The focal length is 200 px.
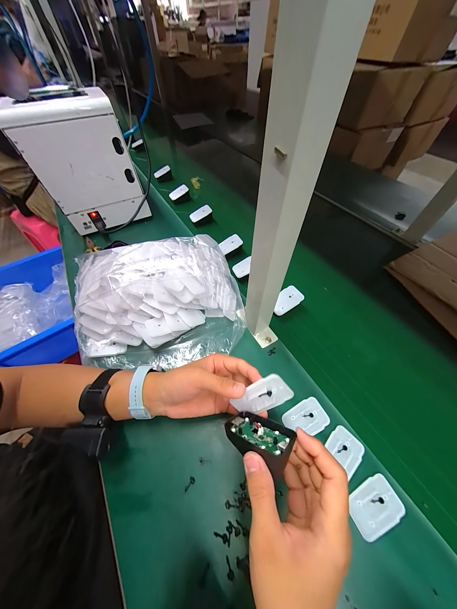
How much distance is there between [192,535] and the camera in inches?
9.58

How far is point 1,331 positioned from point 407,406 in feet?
3.283

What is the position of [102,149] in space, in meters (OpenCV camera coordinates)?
(-0.290, -0.356, 0.456)

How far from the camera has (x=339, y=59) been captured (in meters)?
0.118

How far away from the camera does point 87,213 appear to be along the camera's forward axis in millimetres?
538

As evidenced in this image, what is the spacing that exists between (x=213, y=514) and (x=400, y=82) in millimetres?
1623

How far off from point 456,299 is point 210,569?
63.3 cm

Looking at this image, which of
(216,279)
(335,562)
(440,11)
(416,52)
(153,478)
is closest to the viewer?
(335,562)

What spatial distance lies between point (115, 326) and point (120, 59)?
7.792 feet

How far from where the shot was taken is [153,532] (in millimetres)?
244

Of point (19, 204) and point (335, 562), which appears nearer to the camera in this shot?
point (335, 562)

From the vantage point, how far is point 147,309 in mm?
382

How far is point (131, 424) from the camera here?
30.6 cm

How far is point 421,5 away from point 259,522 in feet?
5.238

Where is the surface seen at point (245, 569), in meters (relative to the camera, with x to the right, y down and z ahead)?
(0.020, 0.302, 0.226)

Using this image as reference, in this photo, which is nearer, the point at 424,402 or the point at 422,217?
the point at 424,402

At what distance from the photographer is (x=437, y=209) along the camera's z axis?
48.9cm

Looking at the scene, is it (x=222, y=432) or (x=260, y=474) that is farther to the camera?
(x=222, y=432)

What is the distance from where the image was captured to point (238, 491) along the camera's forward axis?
26.4 cm

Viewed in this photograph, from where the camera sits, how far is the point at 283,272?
0.889ft

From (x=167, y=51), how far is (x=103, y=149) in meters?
2.399

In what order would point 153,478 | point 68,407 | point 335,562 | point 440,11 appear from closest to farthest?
1. point 335,562
2. point 153,478
3. point 68,407
4. point 440,11

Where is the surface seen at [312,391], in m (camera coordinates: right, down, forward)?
(0.141, 0.146, 0.330)
